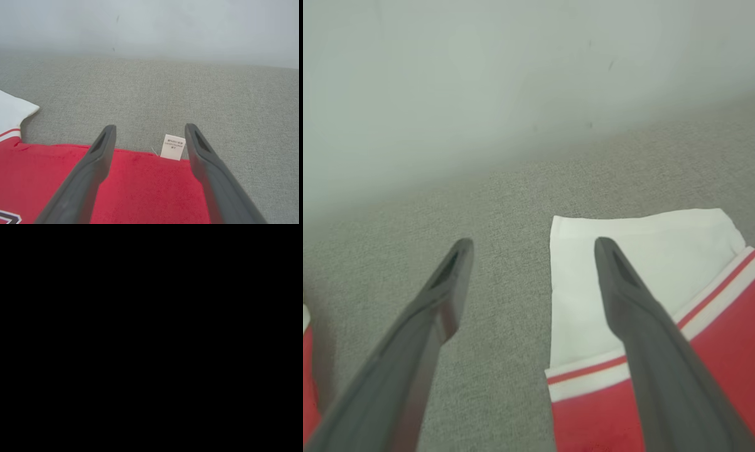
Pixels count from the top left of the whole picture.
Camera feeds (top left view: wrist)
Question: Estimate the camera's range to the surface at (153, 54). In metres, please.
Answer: It's about 0.510 m away.

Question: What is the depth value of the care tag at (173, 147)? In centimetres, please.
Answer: Close to 22.5 cm.

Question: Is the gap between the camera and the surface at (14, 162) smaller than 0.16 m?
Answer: Nope.

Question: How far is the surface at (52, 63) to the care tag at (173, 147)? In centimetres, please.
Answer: I get 29.3 cm.

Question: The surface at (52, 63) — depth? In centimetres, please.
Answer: Maybe 35.2 cm.

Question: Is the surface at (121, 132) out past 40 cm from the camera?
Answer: Nope.

